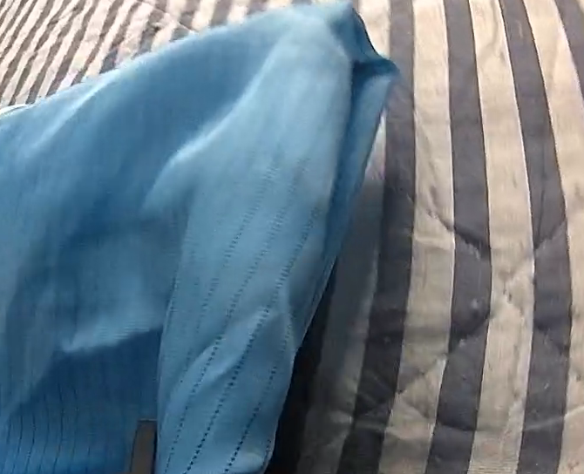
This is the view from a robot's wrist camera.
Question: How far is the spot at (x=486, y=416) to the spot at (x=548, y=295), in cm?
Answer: 3.4

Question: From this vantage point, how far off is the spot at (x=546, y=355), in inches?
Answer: 4.6

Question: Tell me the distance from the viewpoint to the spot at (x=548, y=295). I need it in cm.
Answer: 12.4

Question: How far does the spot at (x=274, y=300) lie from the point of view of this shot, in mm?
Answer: 96

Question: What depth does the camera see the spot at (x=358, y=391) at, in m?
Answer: 0.134

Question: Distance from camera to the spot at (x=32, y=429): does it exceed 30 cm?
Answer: No

